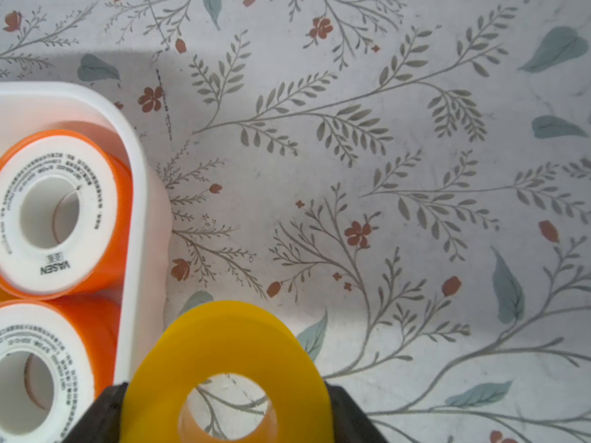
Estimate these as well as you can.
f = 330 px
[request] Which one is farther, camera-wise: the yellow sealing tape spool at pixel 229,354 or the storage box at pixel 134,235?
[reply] The storage box.
